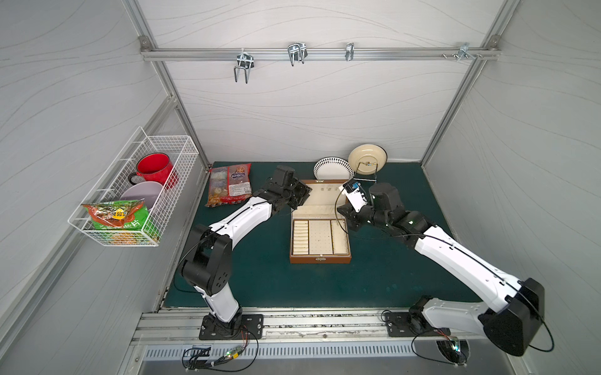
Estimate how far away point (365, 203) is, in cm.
69.4
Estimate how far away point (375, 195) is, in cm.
58.0
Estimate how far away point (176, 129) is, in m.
0.994
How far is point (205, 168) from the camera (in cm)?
125.0
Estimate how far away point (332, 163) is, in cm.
122.2
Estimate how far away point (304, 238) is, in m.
0.892
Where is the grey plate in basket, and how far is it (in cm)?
(148, 191), 66.5 cm
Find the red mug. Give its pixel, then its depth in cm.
(154, 167), 66.3 cm
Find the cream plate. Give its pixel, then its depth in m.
(365, 159), 1.055 m
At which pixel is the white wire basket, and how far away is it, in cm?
(133, 204), 55.8 cm
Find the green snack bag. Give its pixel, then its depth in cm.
(128, 221), 54.5 cm
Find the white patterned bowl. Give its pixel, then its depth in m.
(326, 168), 1.203 m
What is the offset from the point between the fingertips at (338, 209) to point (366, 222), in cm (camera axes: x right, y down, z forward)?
6.6, 2.5, -10.9
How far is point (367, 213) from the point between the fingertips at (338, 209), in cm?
13.4
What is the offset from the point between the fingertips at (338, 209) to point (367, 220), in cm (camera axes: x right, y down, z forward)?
6.7, 1.9, -11.6
